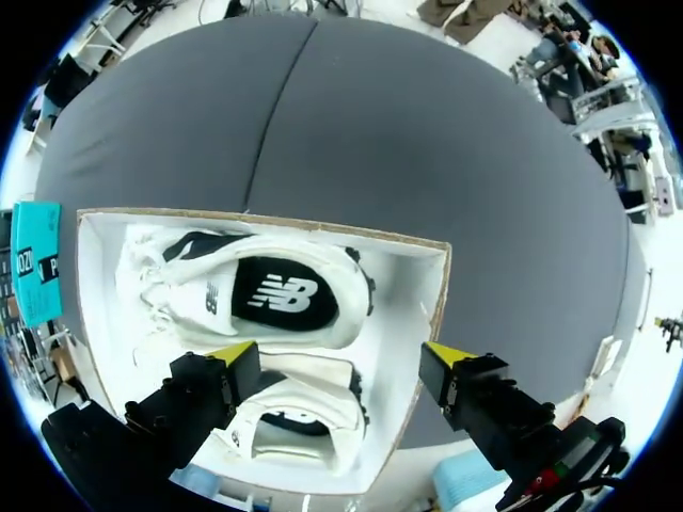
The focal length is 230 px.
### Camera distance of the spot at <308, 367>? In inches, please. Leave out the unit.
8.3

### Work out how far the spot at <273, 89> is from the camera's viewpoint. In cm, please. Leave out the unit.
20.9

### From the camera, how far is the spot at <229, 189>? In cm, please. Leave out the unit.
21.8

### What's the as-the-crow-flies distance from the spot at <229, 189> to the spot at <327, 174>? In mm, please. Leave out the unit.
109

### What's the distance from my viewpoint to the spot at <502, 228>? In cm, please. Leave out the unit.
24.2

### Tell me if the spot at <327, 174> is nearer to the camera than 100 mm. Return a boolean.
false

